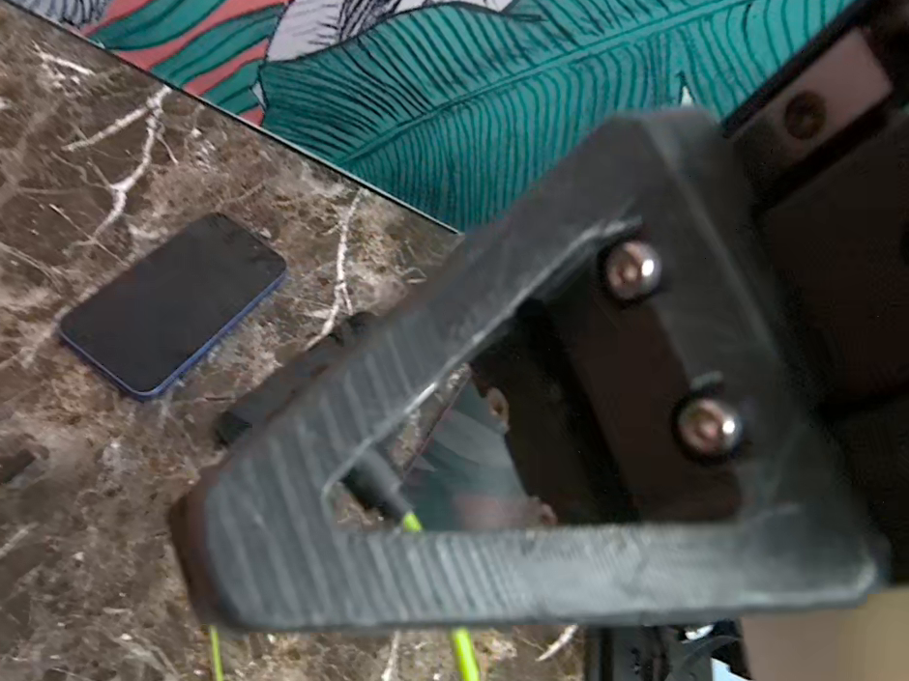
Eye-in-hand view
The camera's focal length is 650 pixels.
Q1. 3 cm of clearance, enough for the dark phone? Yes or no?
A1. No.

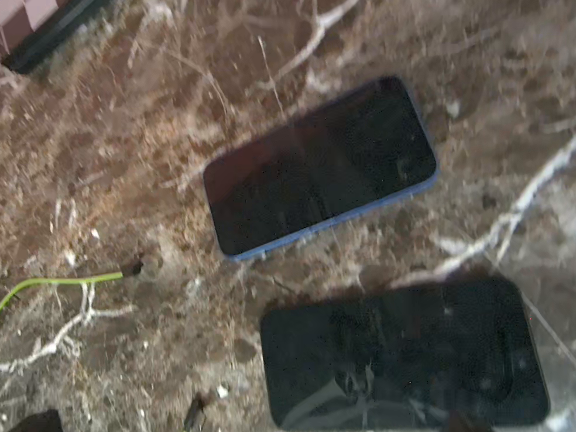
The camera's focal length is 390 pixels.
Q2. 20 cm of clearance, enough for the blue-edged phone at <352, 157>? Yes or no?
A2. Yes.

